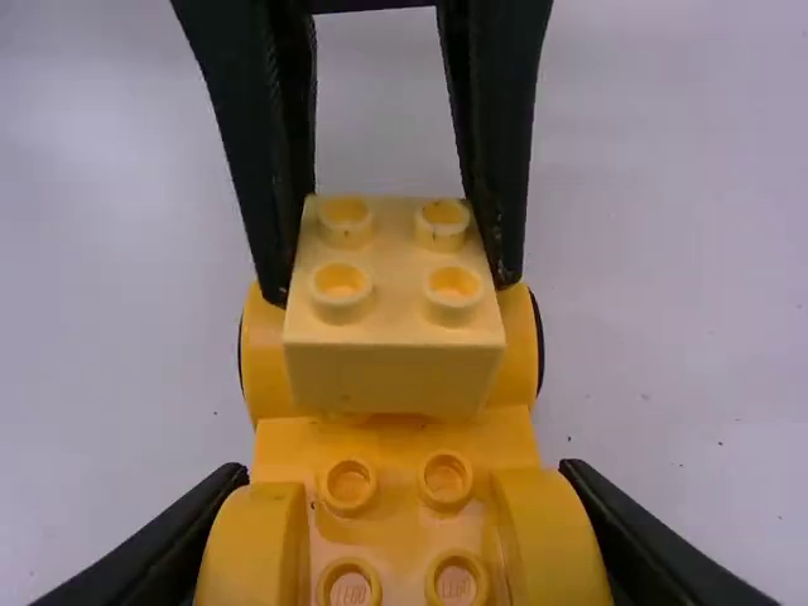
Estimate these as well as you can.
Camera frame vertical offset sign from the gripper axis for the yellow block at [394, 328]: Up
